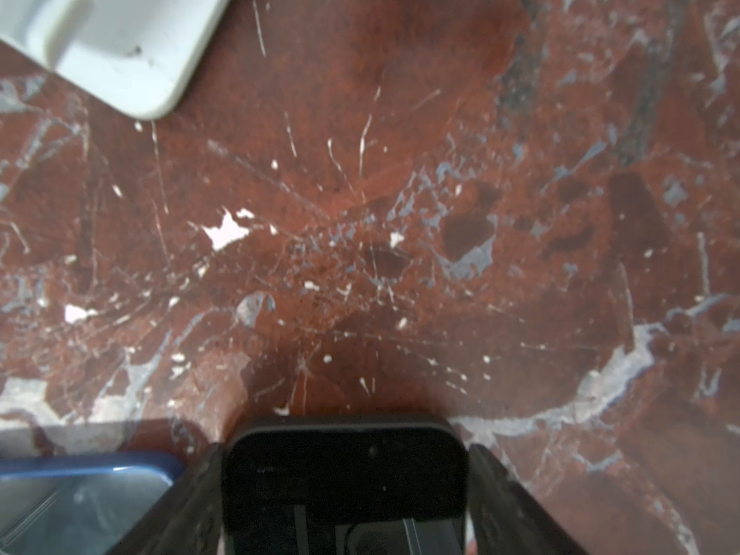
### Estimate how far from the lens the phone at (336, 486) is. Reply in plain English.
Estimated at 0.09 m.

